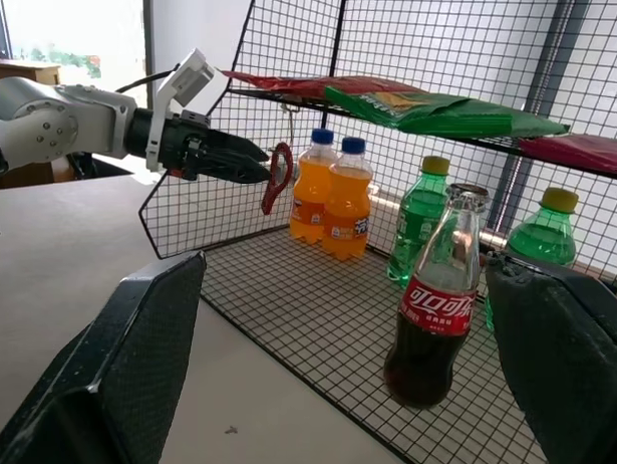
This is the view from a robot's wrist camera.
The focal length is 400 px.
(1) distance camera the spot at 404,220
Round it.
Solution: 0.45 metres.
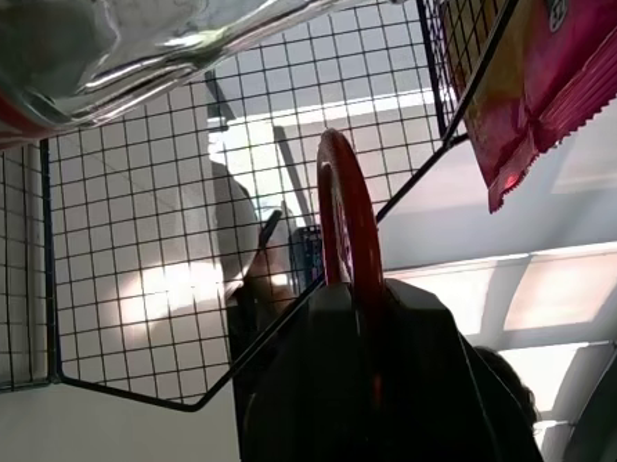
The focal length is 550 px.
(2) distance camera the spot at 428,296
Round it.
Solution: 0.08 metres.
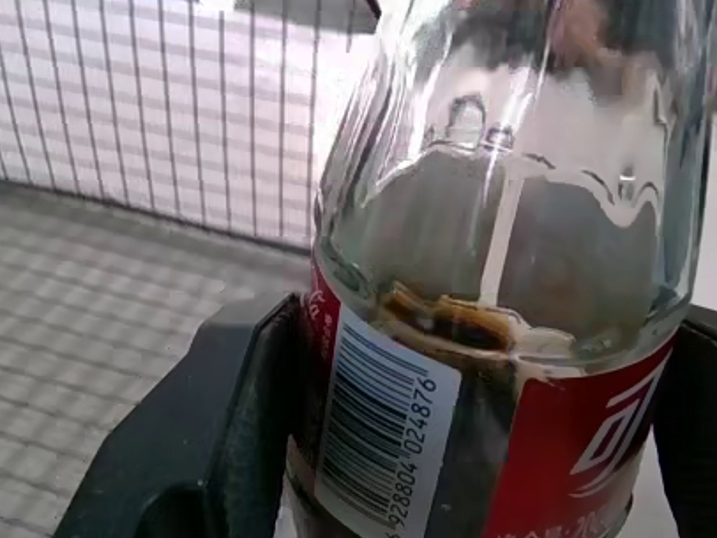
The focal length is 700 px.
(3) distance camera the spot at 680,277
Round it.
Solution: 0.07 metres.
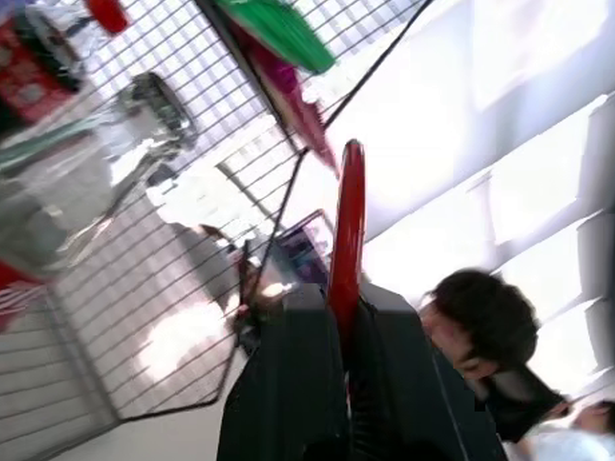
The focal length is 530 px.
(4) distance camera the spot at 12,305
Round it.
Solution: 0.17 metres.
